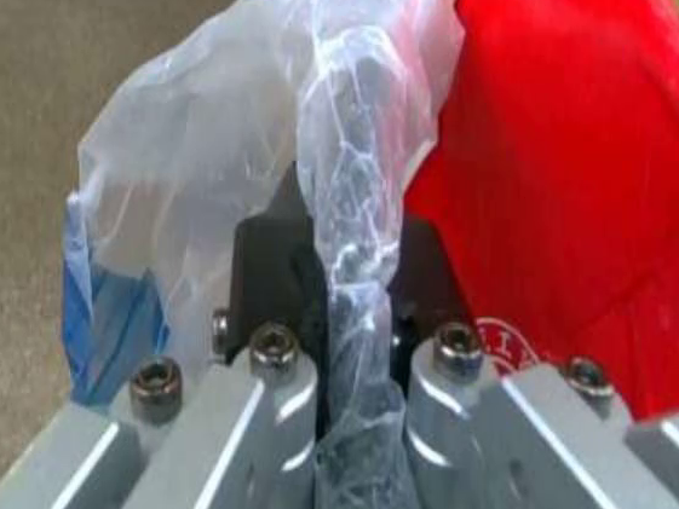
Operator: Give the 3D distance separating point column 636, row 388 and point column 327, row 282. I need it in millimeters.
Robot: 110 mm.
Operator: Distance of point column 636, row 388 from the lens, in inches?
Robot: 6.9 in.
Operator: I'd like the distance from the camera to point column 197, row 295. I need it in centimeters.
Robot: 15.6 cm.
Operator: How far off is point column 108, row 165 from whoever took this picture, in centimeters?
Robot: 16.2 cm.
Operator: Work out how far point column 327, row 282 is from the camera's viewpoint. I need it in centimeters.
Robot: 10.8 cm.
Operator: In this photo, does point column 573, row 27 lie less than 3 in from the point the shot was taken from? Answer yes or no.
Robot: No.
